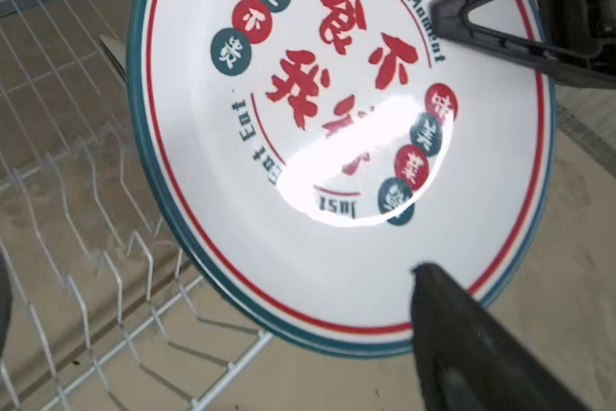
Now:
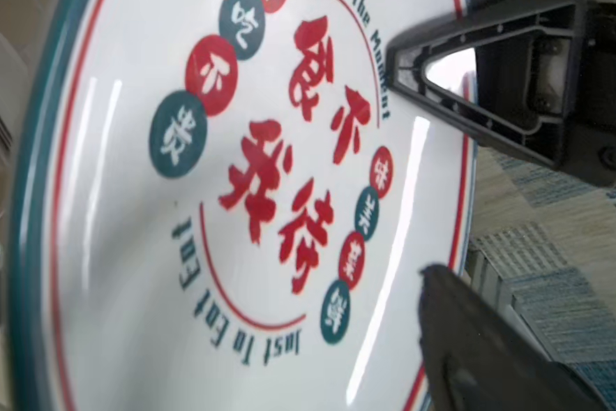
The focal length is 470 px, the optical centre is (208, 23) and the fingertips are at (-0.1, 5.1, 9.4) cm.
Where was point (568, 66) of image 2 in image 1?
out of view
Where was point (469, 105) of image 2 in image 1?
[520, 41]
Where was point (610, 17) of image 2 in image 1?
out of view
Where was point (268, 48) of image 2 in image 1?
[296, 5]
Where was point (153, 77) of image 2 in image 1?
[208, 20]
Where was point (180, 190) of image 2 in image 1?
[235, 83]
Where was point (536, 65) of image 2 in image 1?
out of view
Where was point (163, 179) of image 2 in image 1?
[222, 74]
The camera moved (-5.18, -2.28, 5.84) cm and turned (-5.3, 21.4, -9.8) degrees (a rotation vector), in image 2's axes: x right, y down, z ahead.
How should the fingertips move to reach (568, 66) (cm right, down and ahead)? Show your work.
Match in image 1: out of view, so can't triangulate
Depth ~ 18.5 cm
Right of the camera ~ 14.3 cm
Down from the camera ~ 1.6 cm
From the fingertips = (right, down, depth) - fingertips = (14.3, 1.6, 18.5) - (-0.1, 5.1, 9.4) = (14.4, -3.5, 9.1) cm
Between the fingers? no
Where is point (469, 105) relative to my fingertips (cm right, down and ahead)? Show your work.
Match in image 1: (520, 41)
Lens distortion: small
Without the rotation = (520, 41) rotated by (5.3, -21.4, 9.8) degrees = (307, 29)
Disparity in x = 307 - 469 = -162 px
Pixels from centre = 307 - 208 = 99 px
Depth = (focal length * move right - pixels from centre * move ahead) / disparity = (470 * (-5.18) - 99 * 5.84) / (-162) = (-2434.6 - 578.16) / (-162) = -3012.76 / (-162) = 18.6 cm
Right of the camera ~ 10.4 cm
Down from the camera ~ 3.0 cm
From the fingertips = (right, down, depth) - fingertips = (10.4, 3.0, 18.6) - (-0.1, 5.1, 9.4) = (10.5, -2.1, 9.2) cm
Between the fingers? no
